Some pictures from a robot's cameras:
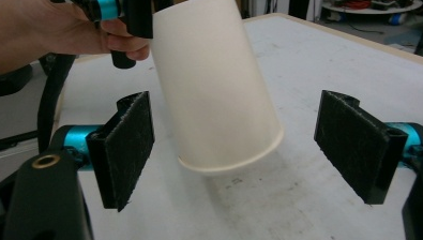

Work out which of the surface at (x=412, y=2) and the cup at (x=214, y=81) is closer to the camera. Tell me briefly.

That's the cup at (x=214, y=81).

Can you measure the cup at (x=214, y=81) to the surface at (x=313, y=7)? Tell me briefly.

Looks like 1412 mm.

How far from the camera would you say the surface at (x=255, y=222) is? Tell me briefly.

Around 176 mm.

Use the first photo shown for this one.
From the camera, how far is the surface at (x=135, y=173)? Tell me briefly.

Somewhere near 89 mm.

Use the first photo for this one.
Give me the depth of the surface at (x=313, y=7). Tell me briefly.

Roughly 1277 mm.

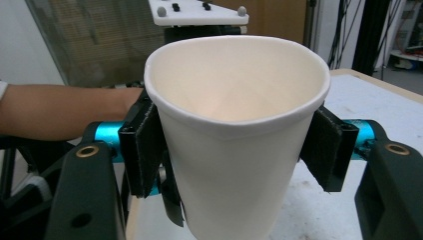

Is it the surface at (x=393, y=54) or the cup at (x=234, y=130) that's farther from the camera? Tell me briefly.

the surface at (x=393, y=54)

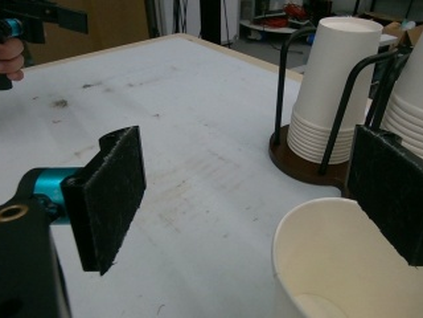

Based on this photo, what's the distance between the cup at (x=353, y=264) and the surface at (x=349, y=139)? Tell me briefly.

I'd say 151 mm.

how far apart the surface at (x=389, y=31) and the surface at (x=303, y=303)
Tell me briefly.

Straight line: 2002 mm.

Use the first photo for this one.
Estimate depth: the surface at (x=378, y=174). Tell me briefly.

Looks like 70 mm.

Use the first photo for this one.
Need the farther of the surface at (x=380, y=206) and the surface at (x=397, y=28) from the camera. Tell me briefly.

Probably the surface at (x=397, y=28).

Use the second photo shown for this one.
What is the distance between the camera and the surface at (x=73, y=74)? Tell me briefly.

Roughly 1480 mm.

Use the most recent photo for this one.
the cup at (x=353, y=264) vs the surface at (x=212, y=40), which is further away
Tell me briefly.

Looks like the surface at (x=212, y=40).

